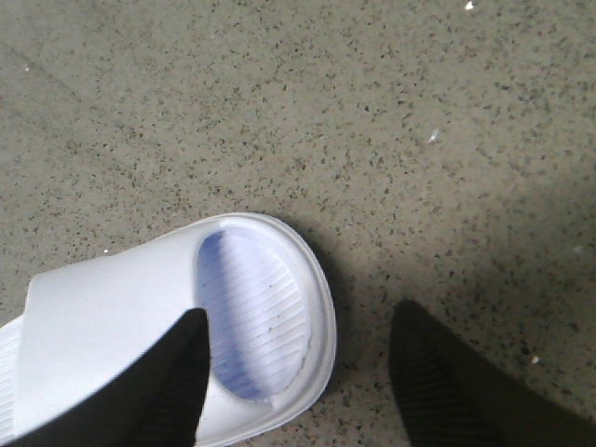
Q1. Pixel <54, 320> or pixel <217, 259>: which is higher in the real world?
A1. pixel <54, 320>

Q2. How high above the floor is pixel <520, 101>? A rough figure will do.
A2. about 0 cm

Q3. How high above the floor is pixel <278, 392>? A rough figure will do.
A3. about 2 cm

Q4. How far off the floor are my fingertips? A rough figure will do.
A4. about 8 cm

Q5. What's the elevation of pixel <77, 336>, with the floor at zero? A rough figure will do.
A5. about 5 cm

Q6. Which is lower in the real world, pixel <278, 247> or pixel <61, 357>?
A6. pixel <278, 247>

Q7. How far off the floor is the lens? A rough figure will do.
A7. about 18 cm

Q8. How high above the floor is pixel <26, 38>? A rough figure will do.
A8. about 0 cm

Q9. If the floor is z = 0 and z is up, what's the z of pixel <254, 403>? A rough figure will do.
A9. about 3 cm

